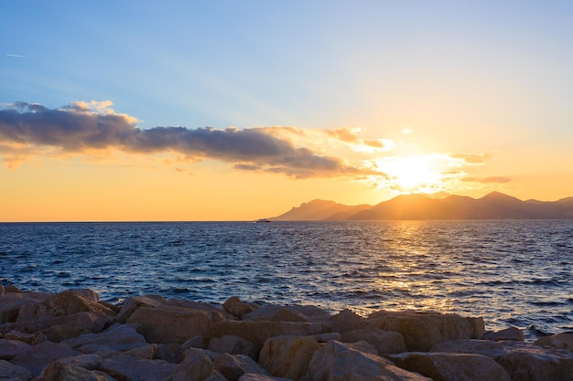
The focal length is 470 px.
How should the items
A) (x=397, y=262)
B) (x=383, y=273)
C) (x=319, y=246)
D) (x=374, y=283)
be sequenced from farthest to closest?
(x=319, y=246), (x=397, y=262), (x=383, y=273), (x=374, y=283)

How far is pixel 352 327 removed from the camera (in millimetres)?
12141

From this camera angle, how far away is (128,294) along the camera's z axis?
86.6 feet

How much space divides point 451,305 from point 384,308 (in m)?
3.39

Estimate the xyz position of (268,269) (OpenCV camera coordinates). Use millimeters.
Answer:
(-1449, 6390, 37844)

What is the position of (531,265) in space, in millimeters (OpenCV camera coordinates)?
(20860, 6394, 39719)

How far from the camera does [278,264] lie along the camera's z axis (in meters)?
41.4

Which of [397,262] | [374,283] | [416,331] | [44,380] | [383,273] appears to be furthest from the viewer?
[397,262]

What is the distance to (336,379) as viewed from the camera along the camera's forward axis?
265 inches

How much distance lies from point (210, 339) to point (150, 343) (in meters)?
1.72

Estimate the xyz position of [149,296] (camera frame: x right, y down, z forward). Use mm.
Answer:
(-4616, 3582, 15727)

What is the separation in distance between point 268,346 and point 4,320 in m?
9.32

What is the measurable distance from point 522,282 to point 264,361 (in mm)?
25978

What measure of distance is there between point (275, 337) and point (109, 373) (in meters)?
3.13

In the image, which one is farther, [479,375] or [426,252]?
[426,252]

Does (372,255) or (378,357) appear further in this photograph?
(372,255)

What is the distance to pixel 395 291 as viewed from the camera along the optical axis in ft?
89.3

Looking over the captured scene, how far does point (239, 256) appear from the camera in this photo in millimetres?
52156

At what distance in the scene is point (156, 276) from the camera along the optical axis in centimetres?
3500

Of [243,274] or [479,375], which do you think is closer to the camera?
[479,375]

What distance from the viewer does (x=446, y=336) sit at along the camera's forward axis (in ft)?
35.3

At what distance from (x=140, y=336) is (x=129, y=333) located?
369mm

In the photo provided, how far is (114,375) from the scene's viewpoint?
7996 mm
